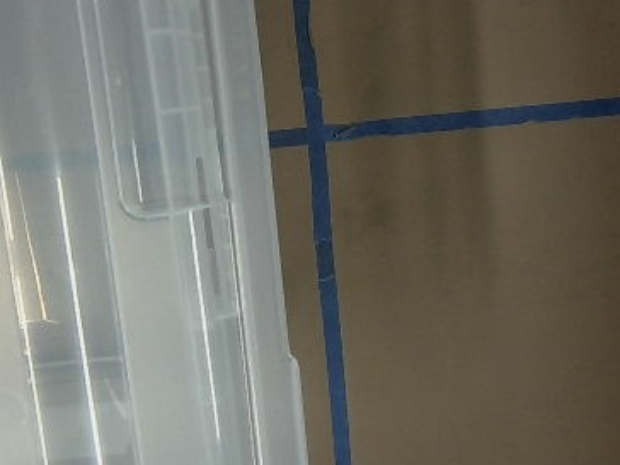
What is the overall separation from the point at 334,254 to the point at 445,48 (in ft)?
0.433

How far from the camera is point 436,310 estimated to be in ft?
1.530

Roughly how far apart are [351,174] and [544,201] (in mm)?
112

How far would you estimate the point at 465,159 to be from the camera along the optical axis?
45.1 cm

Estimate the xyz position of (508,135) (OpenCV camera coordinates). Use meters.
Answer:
(0.112, -0.055, 0.449)

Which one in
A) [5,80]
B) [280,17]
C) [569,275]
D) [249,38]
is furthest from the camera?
[569,275]

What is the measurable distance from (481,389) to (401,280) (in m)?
0.083

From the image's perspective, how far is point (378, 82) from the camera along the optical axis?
0.442m

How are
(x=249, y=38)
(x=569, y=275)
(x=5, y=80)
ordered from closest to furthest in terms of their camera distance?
(x=249, y=38) → (x=5, y=80) → (x=569, y=275)

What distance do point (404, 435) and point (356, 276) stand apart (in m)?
0.102

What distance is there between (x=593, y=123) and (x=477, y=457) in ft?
0.686

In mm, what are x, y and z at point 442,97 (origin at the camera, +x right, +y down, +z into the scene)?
(74, -76, 445)

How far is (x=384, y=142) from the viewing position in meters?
0.448

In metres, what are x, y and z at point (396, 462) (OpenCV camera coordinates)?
(0.052, 0.139, 0.483)

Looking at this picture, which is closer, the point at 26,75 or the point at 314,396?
the point at 26,75

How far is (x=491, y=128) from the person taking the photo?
0.448 m

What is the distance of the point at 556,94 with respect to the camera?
445 mm

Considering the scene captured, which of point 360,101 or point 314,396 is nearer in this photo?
point 360,101

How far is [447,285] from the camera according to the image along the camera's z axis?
0.464 metres

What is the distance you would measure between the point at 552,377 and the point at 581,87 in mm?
170

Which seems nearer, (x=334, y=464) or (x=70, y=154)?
(x=70, y=154)

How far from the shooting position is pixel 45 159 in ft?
1.354

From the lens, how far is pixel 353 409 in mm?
476
